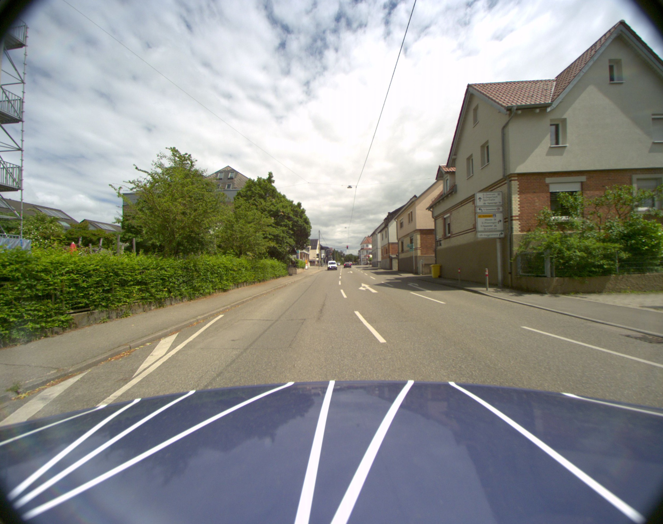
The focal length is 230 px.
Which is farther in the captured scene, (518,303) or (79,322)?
(518,303)

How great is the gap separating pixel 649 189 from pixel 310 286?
1661 cm

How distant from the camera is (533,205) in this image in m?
10.7

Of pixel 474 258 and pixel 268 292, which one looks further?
pixel 474 258

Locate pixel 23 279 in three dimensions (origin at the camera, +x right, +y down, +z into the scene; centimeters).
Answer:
(-593, 28, 447)

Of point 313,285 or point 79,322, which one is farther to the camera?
point 313,285

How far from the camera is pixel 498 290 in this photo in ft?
34.4

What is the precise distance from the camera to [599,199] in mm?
9429

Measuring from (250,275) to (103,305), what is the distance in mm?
9200

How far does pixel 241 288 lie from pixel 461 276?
14.2 meters

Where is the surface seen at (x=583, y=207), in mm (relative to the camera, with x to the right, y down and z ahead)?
(9911, -2252, 9197)

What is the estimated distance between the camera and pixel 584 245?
8434 millimetres

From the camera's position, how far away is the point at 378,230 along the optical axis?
53.9m

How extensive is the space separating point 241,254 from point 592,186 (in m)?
19.1

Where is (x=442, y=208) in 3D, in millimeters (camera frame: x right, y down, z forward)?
(8496, -4282, 17970)

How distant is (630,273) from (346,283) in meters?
13.2

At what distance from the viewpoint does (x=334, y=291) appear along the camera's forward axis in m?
12.7

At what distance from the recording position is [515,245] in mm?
10693

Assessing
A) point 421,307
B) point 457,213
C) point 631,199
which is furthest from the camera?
point 457,213

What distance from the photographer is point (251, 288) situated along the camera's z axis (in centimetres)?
1422

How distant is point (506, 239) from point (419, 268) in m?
13.3

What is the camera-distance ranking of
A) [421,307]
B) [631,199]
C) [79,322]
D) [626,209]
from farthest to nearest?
[626,209] → [631,199] → [421,307] → [79,322]

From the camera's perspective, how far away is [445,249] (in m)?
18.0
